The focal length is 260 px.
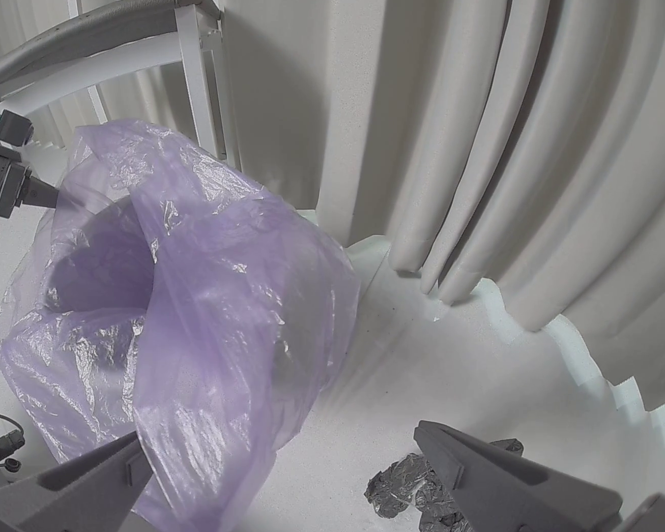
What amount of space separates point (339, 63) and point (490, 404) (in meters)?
0.560

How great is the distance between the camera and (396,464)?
0.239 metres

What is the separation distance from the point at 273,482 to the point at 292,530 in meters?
0.065

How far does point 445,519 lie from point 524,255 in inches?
16.96

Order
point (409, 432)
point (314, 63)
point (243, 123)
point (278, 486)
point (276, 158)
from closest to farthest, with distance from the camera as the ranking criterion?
point (278, 486) < point (409, 432) < point (314, 63) < point (243, 123) < point (276, 158)

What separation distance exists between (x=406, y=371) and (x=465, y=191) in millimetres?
268

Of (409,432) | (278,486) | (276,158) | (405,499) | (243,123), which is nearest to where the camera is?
(405,499)

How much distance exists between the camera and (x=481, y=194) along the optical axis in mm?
312

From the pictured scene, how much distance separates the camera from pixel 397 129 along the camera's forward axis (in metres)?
0.383

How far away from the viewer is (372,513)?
9.49 inches

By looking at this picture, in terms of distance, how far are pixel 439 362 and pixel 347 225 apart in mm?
281

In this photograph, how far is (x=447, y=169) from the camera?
336 mm

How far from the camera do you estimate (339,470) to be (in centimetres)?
27.7

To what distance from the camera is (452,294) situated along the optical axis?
444mm

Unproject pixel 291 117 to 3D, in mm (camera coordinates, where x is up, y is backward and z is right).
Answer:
(267, -438, -66)

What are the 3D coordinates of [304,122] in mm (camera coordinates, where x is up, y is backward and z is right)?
(260, -449, -44)

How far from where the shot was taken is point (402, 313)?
0.458m

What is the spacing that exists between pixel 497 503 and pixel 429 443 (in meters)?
0.032

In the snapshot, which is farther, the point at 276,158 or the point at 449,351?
the point at 276,158

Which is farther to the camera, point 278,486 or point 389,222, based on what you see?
point 389,222

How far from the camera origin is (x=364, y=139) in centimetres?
36.3

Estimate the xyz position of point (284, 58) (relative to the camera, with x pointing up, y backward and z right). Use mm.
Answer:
(334, -361, -65)
